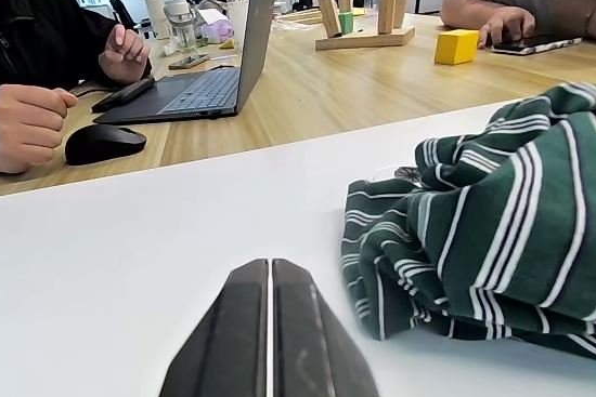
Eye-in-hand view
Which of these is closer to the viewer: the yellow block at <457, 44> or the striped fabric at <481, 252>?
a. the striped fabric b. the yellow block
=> a. the striped fabric
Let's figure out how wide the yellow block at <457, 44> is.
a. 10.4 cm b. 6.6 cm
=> b. 6.6 cm
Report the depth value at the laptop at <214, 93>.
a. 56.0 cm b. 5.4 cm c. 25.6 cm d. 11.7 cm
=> a. 56.0 cm
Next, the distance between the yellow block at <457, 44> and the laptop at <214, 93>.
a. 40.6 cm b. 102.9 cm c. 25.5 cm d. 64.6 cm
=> a. 40.6 cm
